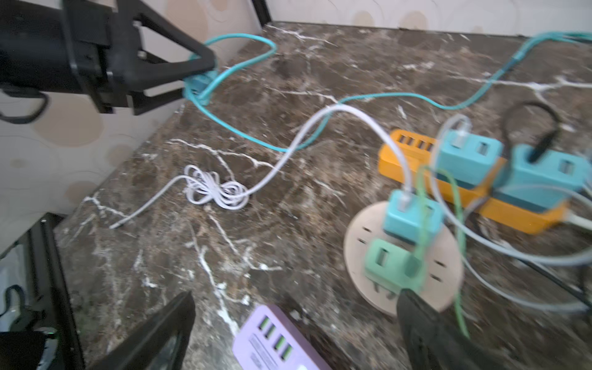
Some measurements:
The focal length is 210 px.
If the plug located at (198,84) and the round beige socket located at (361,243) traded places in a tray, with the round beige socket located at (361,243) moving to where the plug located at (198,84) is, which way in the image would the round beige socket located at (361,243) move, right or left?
left
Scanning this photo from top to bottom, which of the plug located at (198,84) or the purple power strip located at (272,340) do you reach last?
the purple power strip
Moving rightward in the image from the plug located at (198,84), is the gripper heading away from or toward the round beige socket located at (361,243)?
toward
